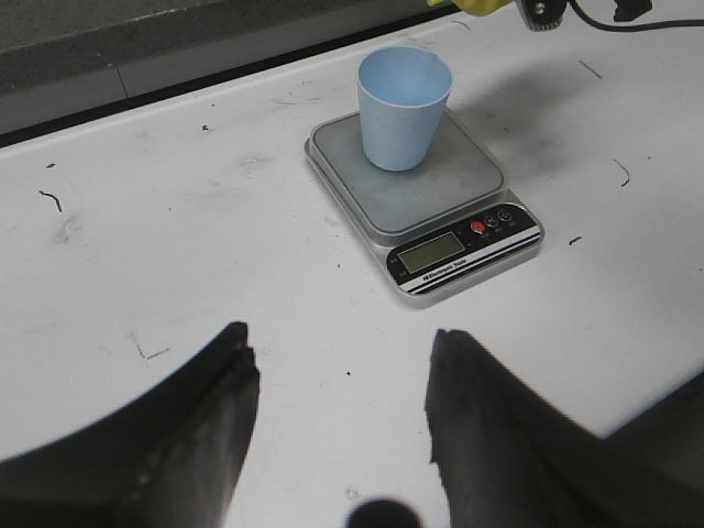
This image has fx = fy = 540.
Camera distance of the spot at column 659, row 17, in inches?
28.0
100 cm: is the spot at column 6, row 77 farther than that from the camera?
No
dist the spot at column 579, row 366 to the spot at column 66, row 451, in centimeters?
40.9
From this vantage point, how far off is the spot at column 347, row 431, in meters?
0.377
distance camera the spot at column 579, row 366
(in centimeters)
41.3
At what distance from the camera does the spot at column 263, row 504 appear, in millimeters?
348
